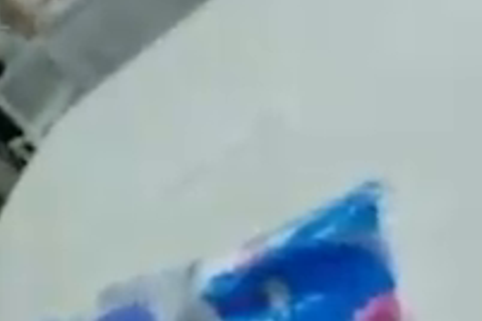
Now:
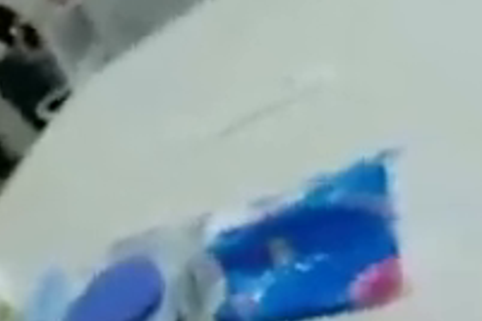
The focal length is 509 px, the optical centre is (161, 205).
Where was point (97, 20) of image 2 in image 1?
[65, 55]
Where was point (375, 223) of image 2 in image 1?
[370, 259]
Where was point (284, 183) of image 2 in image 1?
[270, 220]
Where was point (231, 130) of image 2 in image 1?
[212, 166]
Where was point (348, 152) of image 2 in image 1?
[333, 183]
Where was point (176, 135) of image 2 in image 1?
[157, 174]
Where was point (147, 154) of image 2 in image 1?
[129, 195]
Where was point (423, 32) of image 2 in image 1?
[396, 51]
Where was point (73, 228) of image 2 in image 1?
[62, 276]
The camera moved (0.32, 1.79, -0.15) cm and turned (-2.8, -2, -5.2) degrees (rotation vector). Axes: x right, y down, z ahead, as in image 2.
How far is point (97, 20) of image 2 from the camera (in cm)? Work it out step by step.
Same point in image 1: (65, 55)
Lens distortion: too large to triangulate
Estimated depth ≈ 126.0 cm
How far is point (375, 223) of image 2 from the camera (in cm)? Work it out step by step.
Same point in image 1: (370, 259)
Lens distortion: too large to triangulate
Estimated depth ≈ 26.2 cm
